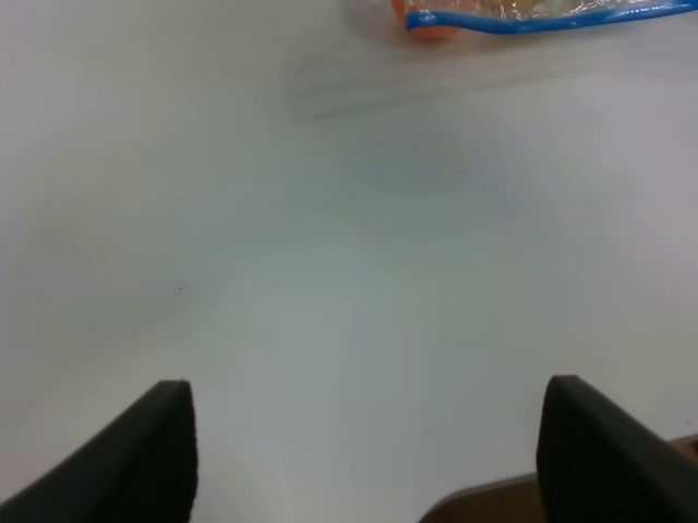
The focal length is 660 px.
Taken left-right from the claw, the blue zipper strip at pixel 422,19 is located 5.0 centimeters to the right.
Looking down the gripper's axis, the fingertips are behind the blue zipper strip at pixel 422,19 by 43.4 centimeters.
